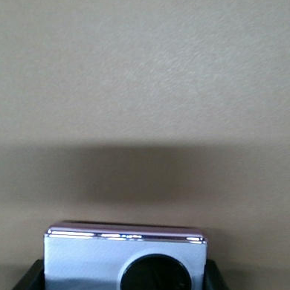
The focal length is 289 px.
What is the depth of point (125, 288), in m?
0.129
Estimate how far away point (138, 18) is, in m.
0.131
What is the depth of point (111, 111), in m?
0.138
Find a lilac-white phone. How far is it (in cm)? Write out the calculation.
Pixel: (124, 277)
Edge pixels: (45, 278), (202, 278)
Span in the image = 202 - 45 = 157 px
Physical span ≈ 7.2 cm
Depth = focal length × physical span / span in the image = 289 × 7.2 / 157 = 13.3 cm
